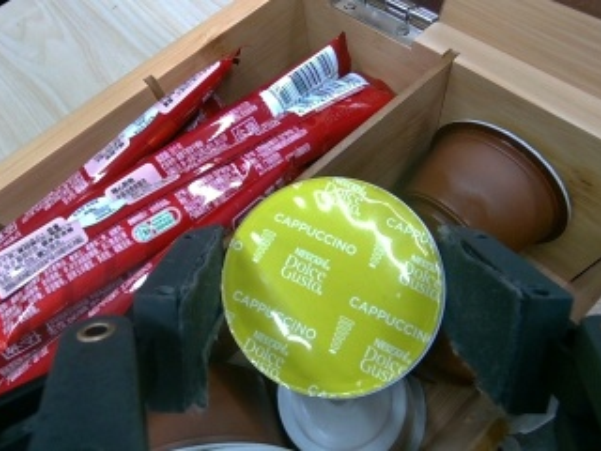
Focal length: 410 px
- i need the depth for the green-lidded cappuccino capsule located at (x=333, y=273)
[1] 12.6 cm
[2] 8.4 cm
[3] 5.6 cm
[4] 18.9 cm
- 2
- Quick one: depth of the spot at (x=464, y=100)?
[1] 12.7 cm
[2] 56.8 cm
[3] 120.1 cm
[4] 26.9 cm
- 1
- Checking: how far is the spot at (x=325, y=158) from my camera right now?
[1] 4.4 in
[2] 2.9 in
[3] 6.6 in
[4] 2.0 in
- 1
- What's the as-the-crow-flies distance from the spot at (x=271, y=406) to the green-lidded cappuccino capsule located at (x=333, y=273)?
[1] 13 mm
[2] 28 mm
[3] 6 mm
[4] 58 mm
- 4
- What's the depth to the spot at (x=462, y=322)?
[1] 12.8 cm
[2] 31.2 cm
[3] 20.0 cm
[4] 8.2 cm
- 4
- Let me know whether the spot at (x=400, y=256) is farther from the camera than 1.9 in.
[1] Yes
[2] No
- 1
